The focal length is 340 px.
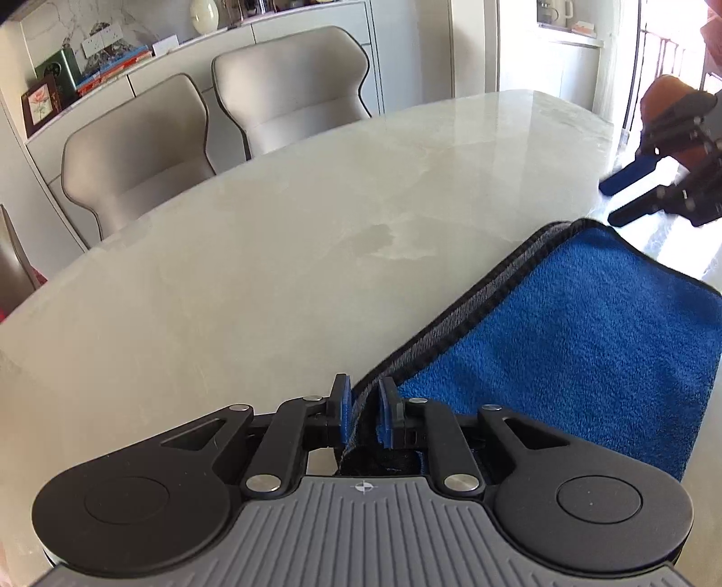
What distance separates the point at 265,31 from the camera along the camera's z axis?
2.505 feet

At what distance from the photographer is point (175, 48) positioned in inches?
26.44

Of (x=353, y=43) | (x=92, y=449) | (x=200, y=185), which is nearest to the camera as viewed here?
(x=92, y=449)

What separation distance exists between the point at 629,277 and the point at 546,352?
0.368 feet

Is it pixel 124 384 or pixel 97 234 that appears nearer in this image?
pixel 124 384

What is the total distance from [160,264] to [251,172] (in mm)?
172

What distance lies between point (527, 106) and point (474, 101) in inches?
3.96

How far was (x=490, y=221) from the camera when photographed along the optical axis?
281 mm

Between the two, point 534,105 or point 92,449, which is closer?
point 92,449

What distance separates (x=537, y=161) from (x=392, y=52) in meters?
1.013

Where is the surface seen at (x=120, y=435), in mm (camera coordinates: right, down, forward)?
(-181, 96, 190)

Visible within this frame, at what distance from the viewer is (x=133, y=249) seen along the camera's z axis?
1.097 ft

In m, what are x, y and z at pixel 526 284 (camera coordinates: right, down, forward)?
(0.114, -0.016, 0.215)

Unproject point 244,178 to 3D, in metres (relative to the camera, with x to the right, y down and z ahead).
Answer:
(-0.149, -0.162, 0.388)

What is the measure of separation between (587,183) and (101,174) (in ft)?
3.406

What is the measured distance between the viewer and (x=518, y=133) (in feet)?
1.293

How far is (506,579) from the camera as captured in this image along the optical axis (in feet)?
0.113

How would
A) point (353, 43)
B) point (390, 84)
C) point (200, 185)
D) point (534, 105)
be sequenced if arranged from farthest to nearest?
point (390, 84)
point (353, 43)
point (534, 105)
point (200, 185)

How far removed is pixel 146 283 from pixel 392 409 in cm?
29.7

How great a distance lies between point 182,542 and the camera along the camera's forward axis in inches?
1.56

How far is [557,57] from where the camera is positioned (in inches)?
45.90

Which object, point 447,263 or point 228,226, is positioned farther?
point 228,226

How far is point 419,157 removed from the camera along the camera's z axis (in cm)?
36.4
